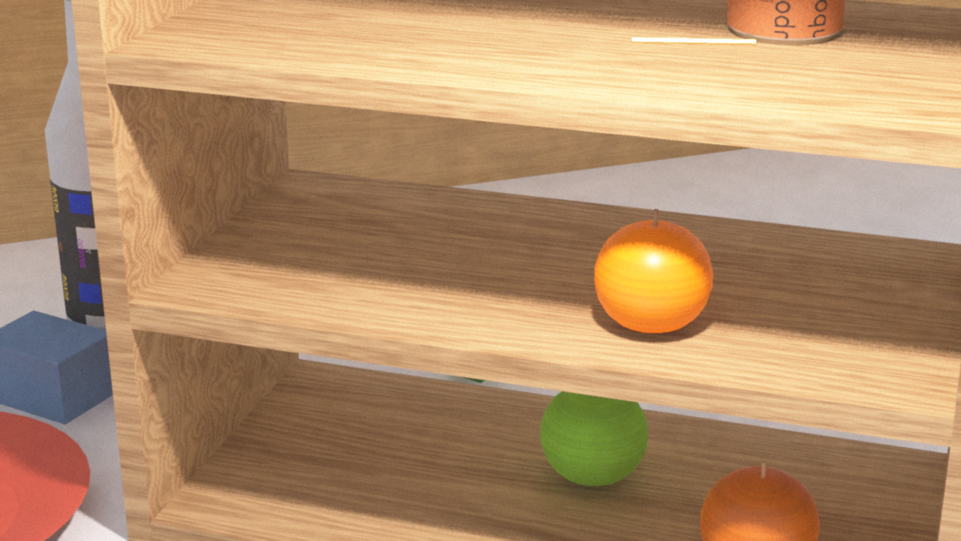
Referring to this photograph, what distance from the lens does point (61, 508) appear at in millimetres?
1064

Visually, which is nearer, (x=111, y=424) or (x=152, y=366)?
(x=152, y=366)

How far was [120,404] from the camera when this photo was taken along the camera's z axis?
3.346 feet

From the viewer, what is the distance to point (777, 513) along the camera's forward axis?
3.138ft

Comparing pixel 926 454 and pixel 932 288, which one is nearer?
pixel 932 288

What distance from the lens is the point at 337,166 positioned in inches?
62.26

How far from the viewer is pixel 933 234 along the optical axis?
1.517 metres

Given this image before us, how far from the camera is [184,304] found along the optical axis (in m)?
0.987

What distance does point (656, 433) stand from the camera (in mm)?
1152

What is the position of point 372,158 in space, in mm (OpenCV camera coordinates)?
(-104, -107, 1590)

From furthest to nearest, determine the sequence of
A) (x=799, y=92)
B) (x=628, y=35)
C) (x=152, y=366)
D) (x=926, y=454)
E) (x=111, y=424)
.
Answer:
1. (x=111, y=424)
2. (x=926, y=454)
3. (x=152, y=366)
4. (x=628, y=35)
5. (x=799, y=92)

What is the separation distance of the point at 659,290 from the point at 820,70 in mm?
147

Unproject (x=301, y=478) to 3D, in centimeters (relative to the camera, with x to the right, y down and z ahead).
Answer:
(-11.8, 13.7, 109.9)

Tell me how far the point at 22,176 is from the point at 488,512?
637 mm

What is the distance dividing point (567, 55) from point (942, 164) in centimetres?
22.0

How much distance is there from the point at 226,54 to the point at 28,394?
39.8 centimetres

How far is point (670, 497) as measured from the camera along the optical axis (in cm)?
107.7
